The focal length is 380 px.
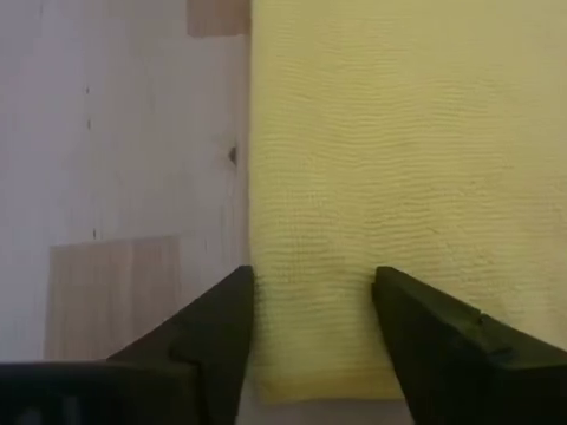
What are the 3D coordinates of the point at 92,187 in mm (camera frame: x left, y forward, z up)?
(56, 111, 7)

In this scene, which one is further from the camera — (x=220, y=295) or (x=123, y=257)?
(x=123, y=257)

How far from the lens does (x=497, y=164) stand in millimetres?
121

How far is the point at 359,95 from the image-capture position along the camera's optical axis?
12.6 centimetres

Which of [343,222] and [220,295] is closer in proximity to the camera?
[220,295]

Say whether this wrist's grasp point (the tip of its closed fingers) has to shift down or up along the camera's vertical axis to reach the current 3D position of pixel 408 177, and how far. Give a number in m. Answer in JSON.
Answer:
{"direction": "up", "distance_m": 0.030}

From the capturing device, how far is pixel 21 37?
0.125 m

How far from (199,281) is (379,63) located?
9.3 centimetres

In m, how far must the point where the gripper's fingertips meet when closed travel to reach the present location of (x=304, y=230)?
0.014

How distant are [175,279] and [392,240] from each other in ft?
0.205

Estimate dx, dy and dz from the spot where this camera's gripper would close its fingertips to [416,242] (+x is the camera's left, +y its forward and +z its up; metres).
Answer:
(-0.030, 0.003, 0.010)

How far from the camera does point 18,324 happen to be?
0.099 meters

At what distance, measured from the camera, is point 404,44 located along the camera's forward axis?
13.4 cm

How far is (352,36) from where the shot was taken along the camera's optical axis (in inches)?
5.26

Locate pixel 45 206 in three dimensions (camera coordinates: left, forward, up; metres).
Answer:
(0.068, 0.109, 0.002)

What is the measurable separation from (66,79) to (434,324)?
12.7 cm

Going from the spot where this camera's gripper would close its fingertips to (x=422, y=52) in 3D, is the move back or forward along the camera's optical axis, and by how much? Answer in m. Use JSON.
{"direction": "forward", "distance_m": 0.024}

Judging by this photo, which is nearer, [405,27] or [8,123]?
[8,123]

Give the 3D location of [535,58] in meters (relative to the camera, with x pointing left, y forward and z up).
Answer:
(-0.088, 0.135, 0.054)

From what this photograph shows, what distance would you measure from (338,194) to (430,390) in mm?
58

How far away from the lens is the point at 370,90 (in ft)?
0.418

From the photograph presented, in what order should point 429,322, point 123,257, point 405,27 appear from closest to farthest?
1. point 429,322
2. point 123,257
3. point 405,27

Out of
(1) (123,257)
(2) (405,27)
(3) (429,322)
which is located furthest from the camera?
(2) (405,27)

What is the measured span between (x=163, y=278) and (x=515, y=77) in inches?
5.22

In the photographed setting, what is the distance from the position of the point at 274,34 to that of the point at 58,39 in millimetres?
72

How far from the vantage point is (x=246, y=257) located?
108mm

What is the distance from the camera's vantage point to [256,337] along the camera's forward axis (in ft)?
0.331
